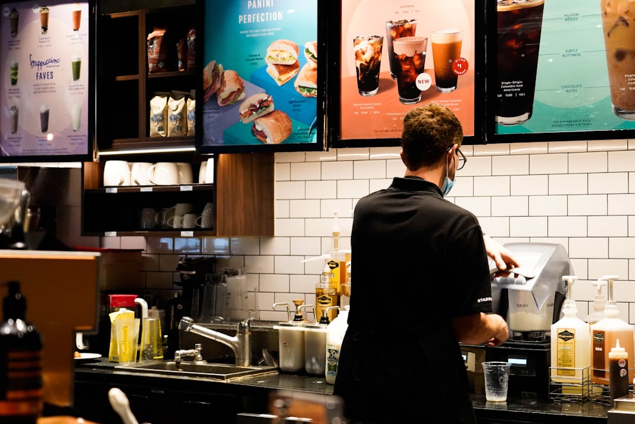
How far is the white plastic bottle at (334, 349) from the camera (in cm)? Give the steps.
Edge pixels: (346, 305), (327, 383)
Real span ≈ 35.9 cm
Apparent span = √((346 − 327)² + (383 − 305)²) = 80 px
Focal length ≈ 800 px
Distance from the camera = focal length × real span / apparent span = 800 × 35.9 / 80 = 359.0 cm
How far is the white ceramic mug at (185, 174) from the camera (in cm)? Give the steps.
Edge pixels: (184, 162), (186, 184)
Real span ≈ 12.7 cm
Apparent span = √((186 − 184)² + (184 − 162)²) = 22 px
Distance from the camera = focal length × real span / apparent span = 800 × 12.7 / 22 = 461.8 cm
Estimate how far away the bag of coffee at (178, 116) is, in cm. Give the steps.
Edge pixels: (177, 96), (176, 136)
Real span ≈ 22.5 cm
Apparent span = √((177 − 176)² + (136 − 96)²) = 40 px
Distance from the camera = focal length × real span / apparent span = 800 × 22.5 / 40 = 450.0 cm
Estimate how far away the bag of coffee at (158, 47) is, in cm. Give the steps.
Edge pixels: (156, 27), (157, 72)
Real span ≈ 25.5 cm
Apparent span = √((157 − 156)² + (72 − 27)²) = 45 px
Distance from the camera = focal length × real span / apparent span = 800 × 25.5 / 45 = 453.3 cm
